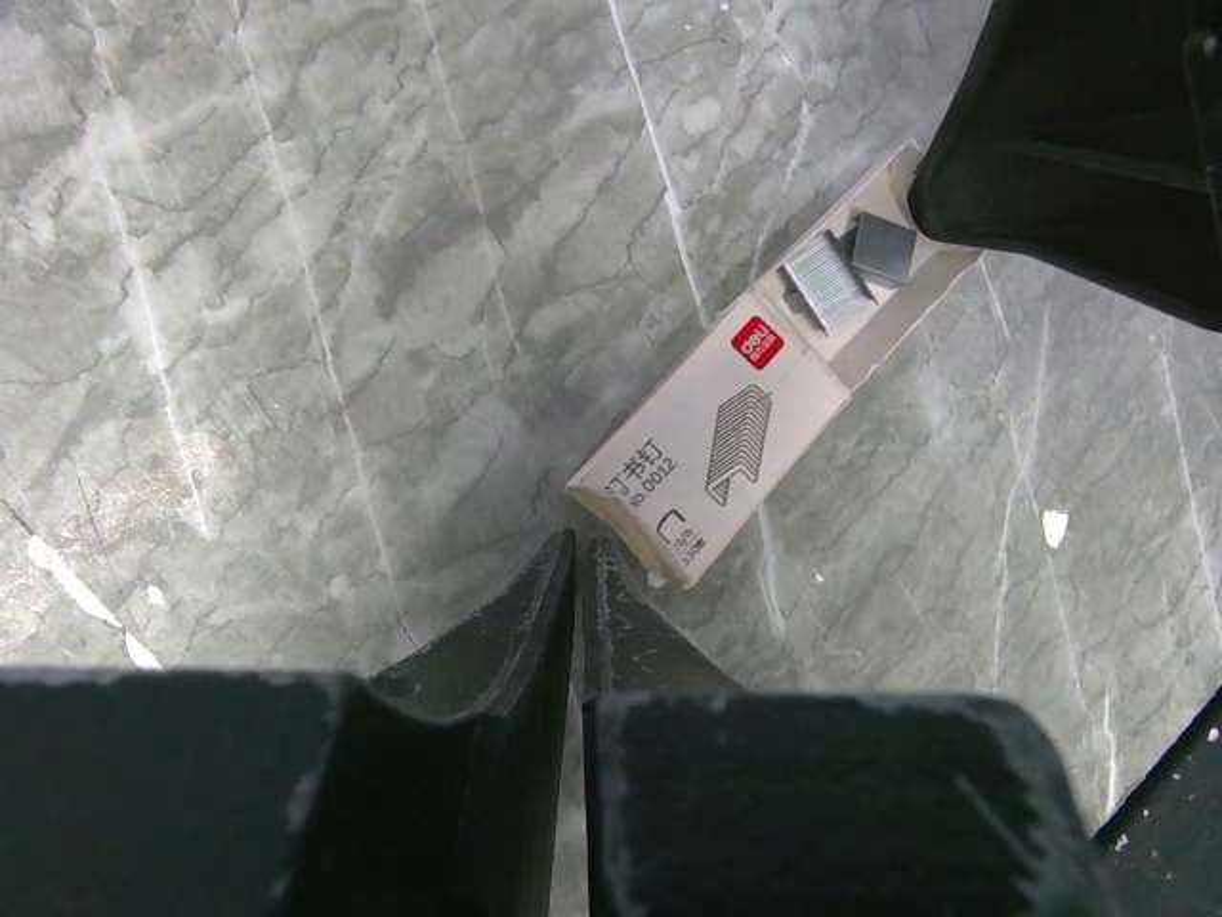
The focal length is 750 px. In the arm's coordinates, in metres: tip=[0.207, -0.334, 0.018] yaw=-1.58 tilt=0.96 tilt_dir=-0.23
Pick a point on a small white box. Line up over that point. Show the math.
Small white box: at (694, 463)
Going straight down, the gripper lands at: (572, 550)
Error right in the picture ≈ 0.019 m
Error up in the picture ≈ 0.018 m
Picture right, in the arm's axes = (cos(yaw), sin(yaw)) = (cos(-1.58), sin(-1.58)) = (-0.009, -1.000)
Picture up, in the arm's axes = (-sin(yaw), cos(yaw)) = (1.000, -0.009)
Move = error right · picture right + error up · picture up = 0.019 · (-0.009, -1.000) + 0.018 · (1.000, -0.009) = (0.018, -0.019) m
Goal = tip + move = (0.207, -0.334) + (0.018, -0.019) = (0.225, -0.353) m
Length of the move = √(0.018² + (-0.019)²) = 0.026 m
Lined up to begin with (within 0.02 m)? 0.026 ≥ 0.02, so no
